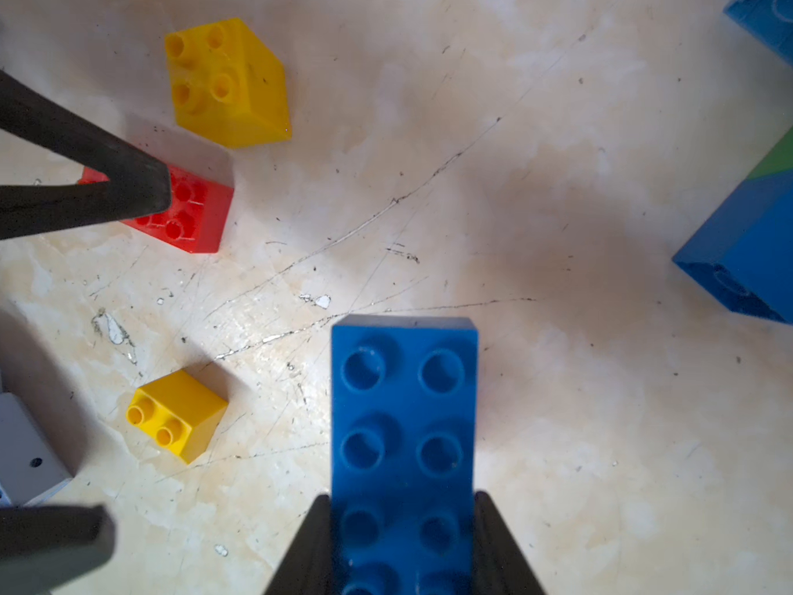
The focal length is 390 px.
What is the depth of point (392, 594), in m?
0.085
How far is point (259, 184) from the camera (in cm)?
18.8
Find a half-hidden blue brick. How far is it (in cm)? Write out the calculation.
Pixel: (402, 363)
Edge pixels: (332, 471), (472, 474)
Span in pixels = sqrt((472 - 332)^2 + (474 - 471)^2) = 140 px
Physical span ≈ 3.0 cm
Distance = focal length * physical span / span in pixels = 390 * 3.0 / 140 = 8.4 cm
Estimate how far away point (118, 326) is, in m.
0.209
